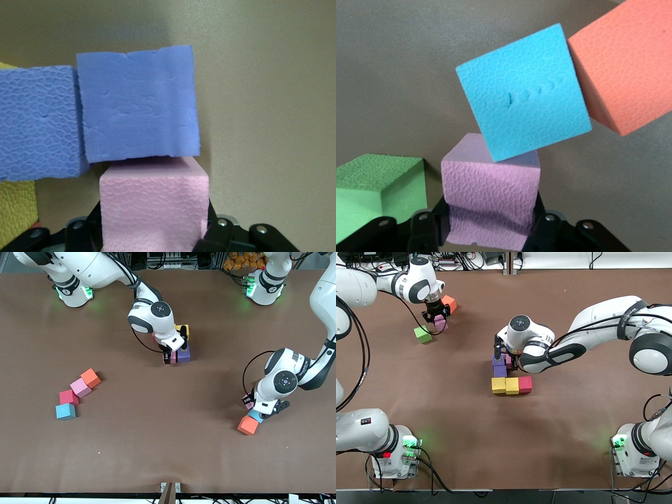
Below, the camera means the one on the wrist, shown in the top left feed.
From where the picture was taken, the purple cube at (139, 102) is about 10.8 centimeters away.
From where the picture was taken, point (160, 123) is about 10.9 centimeters away.
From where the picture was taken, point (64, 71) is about 10.5 centimeters away.
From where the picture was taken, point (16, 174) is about 10.6 centimeters away.
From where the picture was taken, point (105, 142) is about 10.8 centimeters away.
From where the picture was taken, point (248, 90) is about 17.3 centimeters away.
